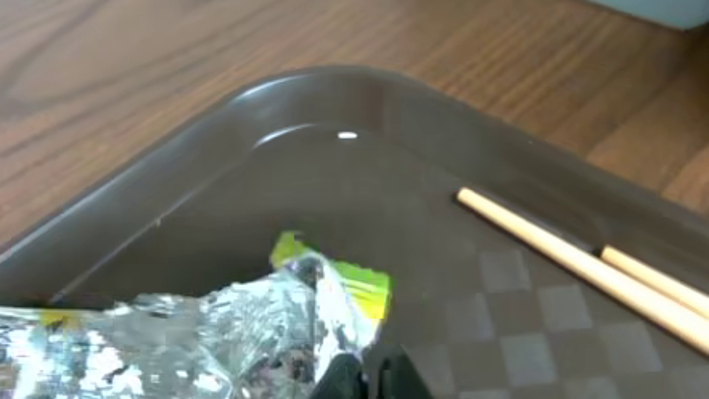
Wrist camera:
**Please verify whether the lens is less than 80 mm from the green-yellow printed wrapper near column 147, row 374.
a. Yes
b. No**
b. No

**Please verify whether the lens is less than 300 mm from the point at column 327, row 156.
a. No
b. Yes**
b. Yes

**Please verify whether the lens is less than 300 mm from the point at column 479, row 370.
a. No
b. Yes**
b. Yes

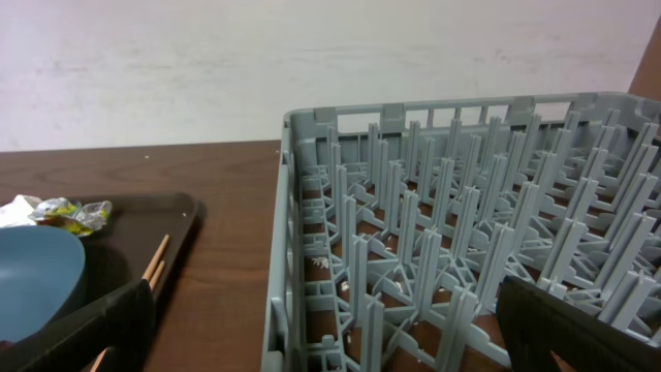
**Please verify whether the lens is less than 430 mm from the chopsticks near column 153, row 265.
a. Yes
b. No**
a. Yes

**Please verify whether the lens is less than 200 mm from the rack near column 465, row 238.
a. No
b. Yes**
a. No

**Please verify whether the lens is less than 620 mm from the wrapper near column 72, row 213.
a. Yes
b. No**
a. Yes

